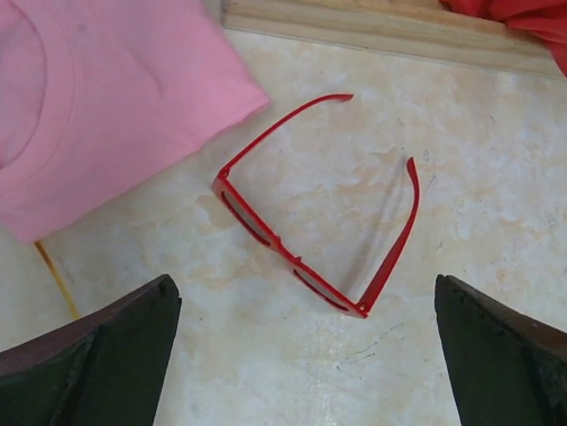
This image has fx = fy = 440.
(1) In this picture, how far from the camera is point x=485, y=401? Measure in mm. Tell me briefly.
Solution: In this image, the depth of point x=485, y=401 is roughly 103 mm.
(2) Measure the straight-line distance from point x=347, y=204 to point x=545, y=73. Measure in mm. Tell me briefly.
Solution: The distance from point x=347, y=204 to point x=545, y=73 is 268 mm.
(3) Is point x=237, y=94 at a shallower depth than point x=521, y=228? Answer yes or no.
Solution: yes
